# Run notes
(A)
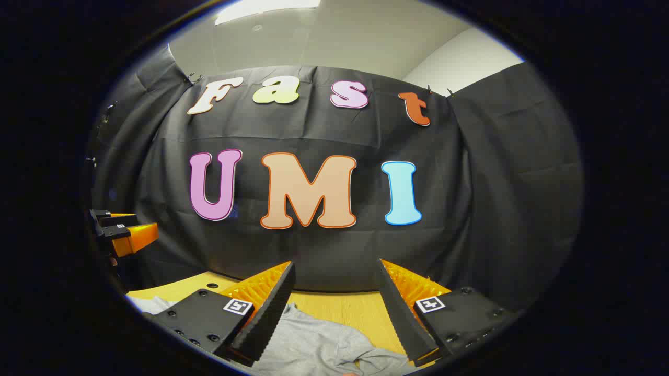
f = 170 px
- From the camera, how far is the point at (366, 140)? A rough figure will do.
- That's 719 mm.
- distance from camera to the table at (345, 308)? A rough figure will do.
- Around 473 mm.
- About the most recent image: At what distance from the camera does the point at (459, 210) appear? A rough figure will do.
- Roughly 693 mm from the viewpoint.
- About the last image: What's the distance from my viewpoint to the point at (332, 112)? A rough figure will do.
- Maybe 715 mm.
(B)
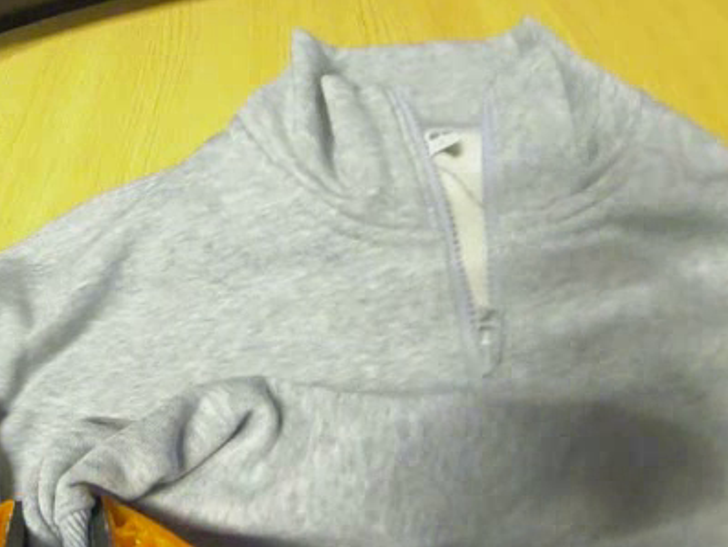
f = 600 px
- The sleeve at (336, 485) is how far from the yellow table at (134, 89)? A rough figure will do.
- Straight line: 283 mm.
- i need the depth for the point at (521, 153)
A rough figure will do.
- 238 mm from the camera.
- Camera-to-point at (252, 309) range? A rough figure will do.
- About 221 mm.
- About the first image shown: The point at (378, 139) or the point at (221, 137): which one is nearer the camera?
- Looks like the point at (221, 137).
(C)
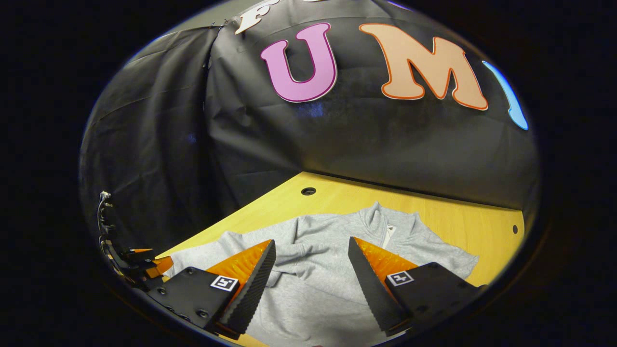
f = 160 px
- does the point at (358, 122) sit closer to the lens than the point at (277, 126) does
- Yes
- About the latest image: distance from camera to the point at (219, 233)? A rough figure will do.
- 374 mm.
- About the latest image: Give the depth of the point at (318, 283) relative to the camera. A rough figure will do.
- 214 mm or so.
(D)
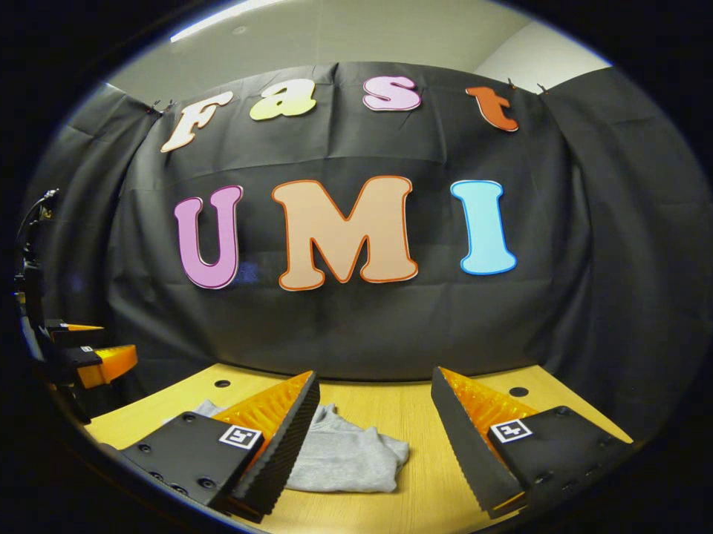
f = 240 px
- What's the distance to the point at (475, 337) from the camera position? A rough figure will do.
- It's 562 mm away.
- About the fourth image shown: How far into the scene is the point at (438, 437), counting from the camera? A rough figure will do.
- About 338 mm.
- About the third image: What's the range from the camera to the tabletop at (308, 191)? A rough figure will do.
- That's 567 mm.
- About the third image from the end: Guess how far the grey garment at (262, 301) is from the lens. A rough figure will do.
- The depth is 224 mm.
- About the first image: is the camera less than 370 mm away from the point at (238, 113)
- No
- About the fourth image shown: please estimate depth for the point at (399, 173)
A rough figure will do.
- 617 mm or so.
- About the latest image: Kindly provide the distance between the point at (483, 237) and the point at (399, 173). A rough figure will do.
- I get 312 mm.
